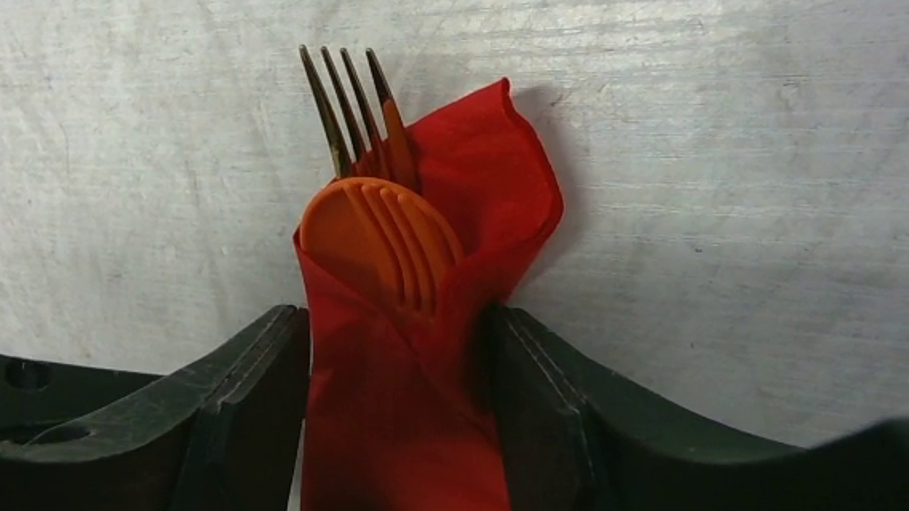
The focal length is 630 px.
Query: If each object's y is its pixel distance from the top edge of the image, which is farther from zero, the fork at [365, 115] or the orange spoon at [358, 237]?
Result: the orange spoon
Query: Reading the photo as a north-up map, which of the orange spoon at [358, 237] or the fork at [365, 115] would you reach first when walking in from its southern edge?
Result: the orange spoon
